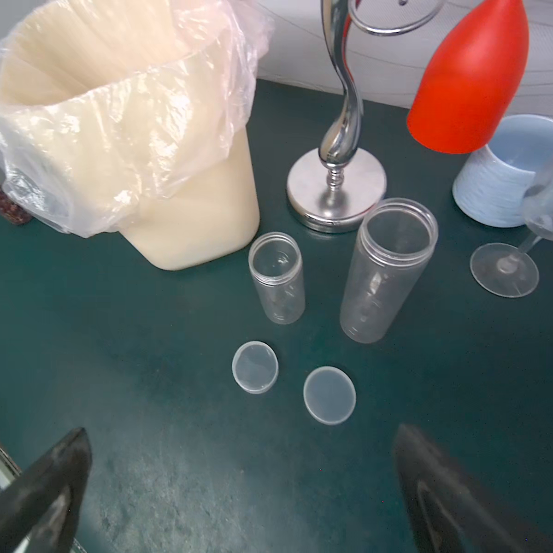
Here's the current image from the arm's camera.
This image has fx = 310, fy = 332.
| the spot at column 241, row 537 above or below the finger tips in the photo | Below |
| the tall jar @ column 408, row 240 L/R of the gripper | Right |
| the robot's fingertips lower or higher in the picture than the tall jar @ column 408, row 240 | Lower |
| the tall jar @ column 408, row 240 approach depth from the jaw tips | 17.5 cm |
